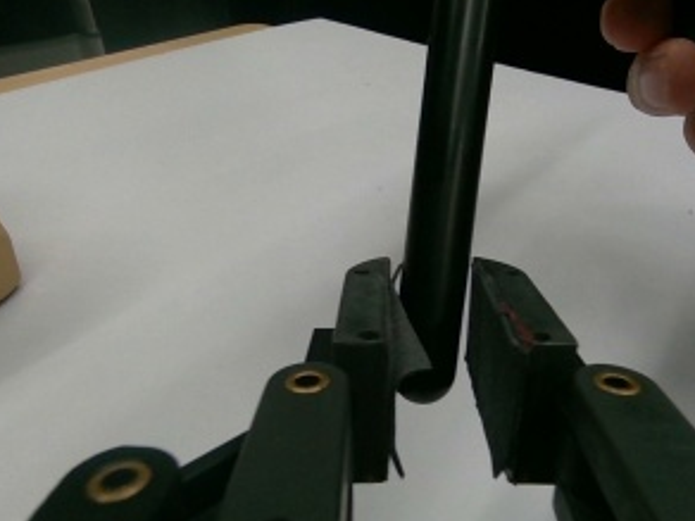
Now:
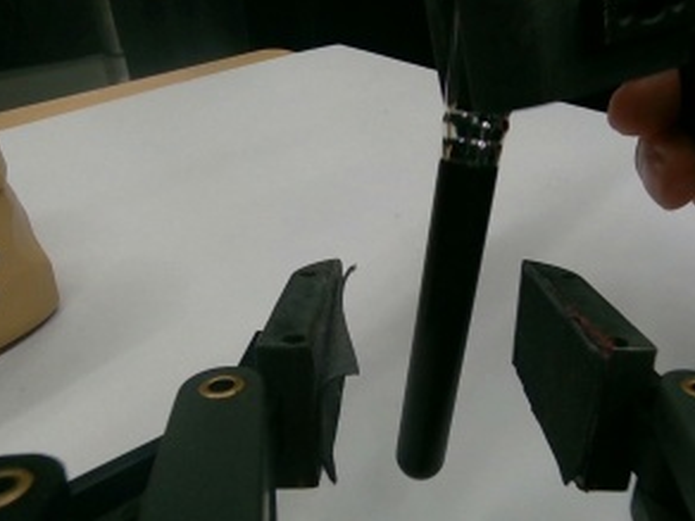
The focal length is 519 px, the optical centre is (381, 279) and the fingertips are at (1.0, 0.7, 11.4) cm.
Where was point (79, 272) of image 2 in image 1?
[42, 248]
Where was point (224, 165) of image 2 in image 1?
[199, 138]
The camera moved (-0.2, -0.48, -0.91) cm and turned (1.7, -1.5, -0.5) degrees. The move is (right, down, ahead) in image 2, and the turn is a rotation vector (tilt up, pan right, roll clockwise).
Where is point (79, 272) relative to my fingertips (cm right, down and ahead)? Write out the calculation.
In image 1: (42, 248)
Lens distortion: small
Without the rotation = (42, 248) rotated by (-1.7, 1.5, 0.5) degrees = (62, 261)
Disparity in x = 62 - 79 = -17 px
Pixels from centre = 62 - 381 = -319 px
Depth = (focal length × move right - pixels from centre × move ahead) / disparity = (519 × (-0.2) - (-319) × (-0.91)) / (-17) = (-103.8 - 290.29) / (-17) = -394.09 / (-17) = 23.2 cm
Right of the camera = (x - centre x) × depth / focal length = (79 - 381) × 23.2 / 519 = -13.5 cm
Down from the camera = (y - centre y) × depth / focal length = (272 - 279) × 23.2 / 519 = -0.3 cm
From the fingertips = (right, down, depth) - fingertips = (-13.5, -0.3, 23.2) - (1.0, 0.7, 11.4) = (-14.5, -1.0, 11.8) cm
Would closing now pinch that exact spot? no
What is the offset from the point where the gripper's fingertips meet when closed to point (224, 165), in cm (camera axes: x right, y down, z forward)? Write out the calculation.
In image 1: (199, 138)
Lens distortion: small
Without the rotation = (199, 138) rotated by (-1.7, 1.5, 0.5) degrees = (217, 154)
Disparity in y = 154 - 165 = -11 px
Pixels from centre = 154 - 279 = -125 px
Depth = (focal length × move down - pixels from centre × move ahead) / disparity = (519 × (-0.48) - (-125) × (-0.91)) / (-11) = (-249.12 - 113.75) / (-11) = -362.87 / (-11) = 33.0 cm
Right of the camera = (x - centre x) × depth / focal length = (224 - 381) × 33.0 / 519 = -10.0 cm
Down from the camera = (y - centre y) × depth / focal length = (165 - 279) × 33.0 / 519 = -7.2 cm
From the fingertips = (right, down, depth) - fingertips = (-10.0, -7.2, 33.0) - (1.0, 0.7, 11.4) = (-11.0, -7.9, 21.6) cm
Would closing now pinch that exact spot? no
